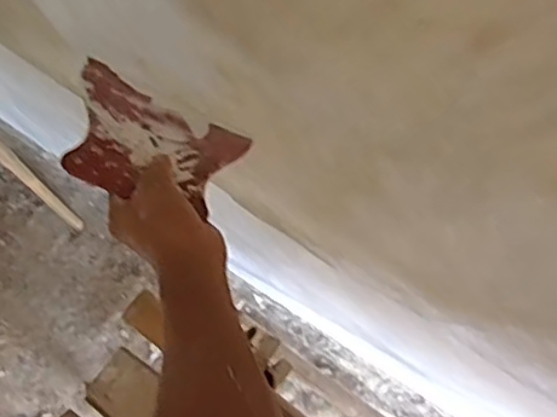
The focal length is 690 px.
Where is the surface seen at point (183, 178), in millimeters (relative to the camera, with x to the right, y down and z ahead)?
(-84, -27, 601)

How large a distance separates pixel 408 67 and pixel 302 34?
0.305 feet

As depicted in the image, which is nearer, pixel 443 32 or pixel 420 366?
pixel 443 32

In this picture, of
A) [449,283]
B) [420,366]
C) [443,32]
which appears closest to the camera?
[443,32]

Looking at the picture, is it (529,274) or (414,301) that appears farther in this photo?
(414,301)

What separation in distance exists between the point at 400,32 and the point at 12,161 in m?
2.322

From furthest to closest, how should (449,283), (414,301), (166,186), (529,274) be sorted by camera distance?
1. (414,301)
2. (449,283)
3. (529,274)
4. (166,186)

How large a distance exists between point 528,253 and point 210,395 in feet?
1.278

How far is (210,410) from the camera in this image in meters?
0.410

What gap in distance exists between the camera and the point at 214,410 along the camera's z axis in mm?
410

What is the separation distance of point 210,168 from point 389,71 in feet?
0.637

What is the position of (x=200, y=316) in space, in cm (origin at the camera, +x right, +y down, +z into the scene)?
(-5.3, 7.3, 46.5)

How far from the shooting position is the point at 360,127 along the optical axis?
632 mm

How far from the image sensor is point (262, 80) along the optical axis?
66.8 centimetres

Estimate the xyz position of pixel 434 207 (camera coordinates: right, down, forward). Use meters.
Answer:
(0.156, -0.001, 0.707)

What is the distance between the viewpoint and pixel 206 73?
2.441 feet

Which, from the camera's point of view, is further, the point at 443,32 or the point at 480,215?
the point at 480,215

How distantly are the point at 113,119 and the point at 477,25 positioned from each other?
0.332 m

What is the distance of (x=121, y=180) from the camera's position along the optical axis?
0.576m

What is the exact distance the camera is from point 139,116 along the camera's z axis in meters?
0.617

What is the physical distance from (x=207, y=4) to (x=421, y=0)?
0.787ft

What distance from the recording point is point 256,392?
1.428 ft

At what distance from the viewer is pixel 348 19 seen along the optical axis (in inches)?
18.50
